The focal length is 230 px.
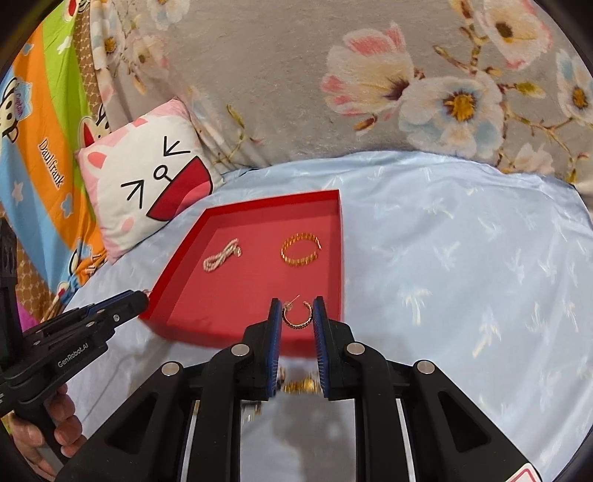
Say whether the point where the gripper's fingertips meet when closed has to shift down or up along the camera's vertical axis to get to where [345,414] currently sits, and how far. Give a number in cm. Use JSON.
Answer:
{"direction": "down", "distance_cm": 10.8}

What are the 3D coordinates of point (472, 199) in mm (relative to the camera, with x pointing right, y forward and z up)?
(284, 288, 81)

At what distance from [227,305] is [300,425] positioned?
0.574 feet

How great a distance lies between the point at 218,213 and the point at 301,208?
0.506 feet

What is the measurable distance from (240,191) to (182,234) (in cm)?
15.6

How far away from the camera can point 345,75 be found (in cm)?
31.9

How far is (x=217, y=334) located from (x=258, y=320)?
0.223 ft

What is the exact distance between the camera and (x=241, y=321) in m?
0.260

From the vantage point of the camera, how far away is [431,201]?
0.317 meters

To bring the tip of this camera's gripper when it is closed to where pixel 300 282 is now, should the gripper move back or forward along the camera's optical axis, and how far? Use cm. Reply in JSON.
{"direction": "forward", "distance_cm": 15.7}

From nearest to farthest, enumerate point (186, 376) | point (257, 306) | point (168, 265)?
point (186, 376)
point (257, 306)
point (168, 265)

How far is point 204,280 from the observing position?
32.6 centimetres

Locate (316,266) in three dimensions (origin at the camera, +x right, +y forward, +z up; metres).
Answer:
(0.024, 0.300, -0.022)

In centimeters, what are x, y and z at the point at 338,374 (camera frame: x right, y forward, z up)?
(1.3, 6.6, -4.0)

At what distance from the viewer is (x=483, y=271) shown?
218mm

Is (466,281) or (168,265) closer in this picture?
(466,281)

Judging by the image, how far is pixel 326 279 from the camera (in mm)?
281

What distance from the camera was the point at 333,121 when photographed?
1.350 feet

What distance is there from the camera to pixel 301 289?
27.9cm

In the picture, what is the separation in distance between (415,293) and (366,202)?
0.611 ft

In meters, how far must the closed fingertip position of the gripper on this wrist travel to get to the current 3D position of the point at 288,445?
0.136

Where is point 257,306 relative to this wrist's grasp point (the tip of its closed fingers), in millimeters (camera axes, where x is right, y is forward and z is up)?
(-50, 143, -33)

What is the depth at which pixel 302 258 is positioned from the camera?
1.034ft

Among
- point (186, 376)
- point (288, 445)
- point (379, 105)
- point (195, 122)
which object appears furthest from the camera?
point (195, 122)

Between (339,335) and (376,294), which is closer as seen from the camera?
(339,335)

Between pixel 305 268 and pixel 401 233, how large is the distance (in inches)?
5.73

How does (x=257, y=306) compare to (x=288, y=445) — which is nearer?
(x=288, y=445)
